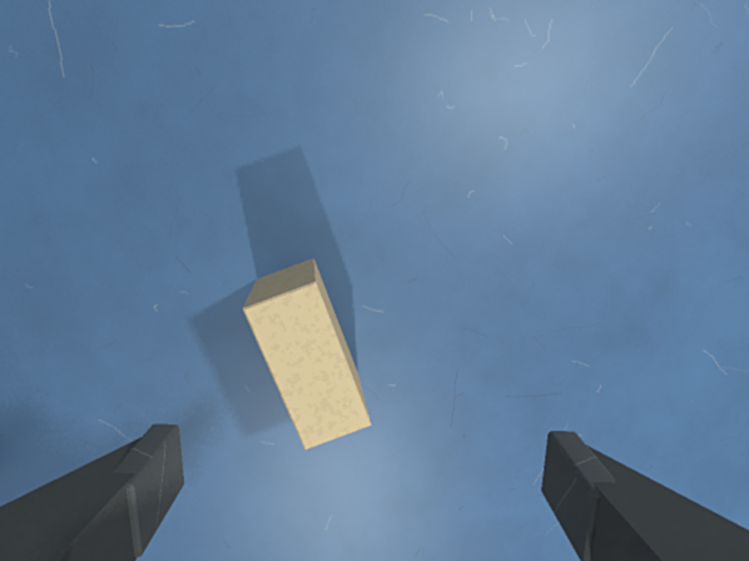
<question>Please give the horizontal and the vertical move that line up the jaws with the point at (264,103). (Unit: mm)</question>
<answer>left by 48 millimetres and up by 91 millimetres</answer>
<question>What's the approach distance from the fingertips to the box at (307,353)? (Unit: mm)</question>
<answer>102 millimetres</answer>
<question>After going 70 millimetres forward, am I still short of the point at (561,361)? Answer yes or no.</question>
<answer>yes</answer>
<question>Is the box at (307,353) located on the left relative to the gripper in this image? Answer yes or no.</question>
<answer>yes</answer>
<question>Gripper needs to go left or right to reach the point at (561,361)?</question>
<answer>right</answer>
<question>distance camera the point at (264,103)
(Unit: mm)</question>
<answer>230 millimetres</answer>
